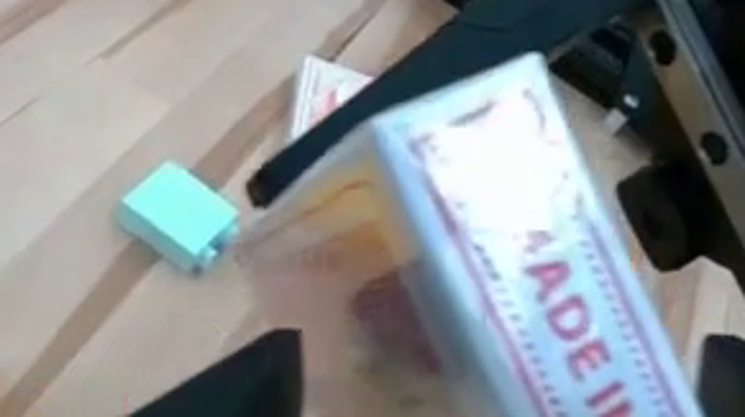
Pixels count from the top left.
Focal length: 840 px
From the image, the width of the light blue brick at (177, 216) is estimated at 0.045 meters.
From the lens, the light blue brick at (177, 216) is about 0.351 meters away.
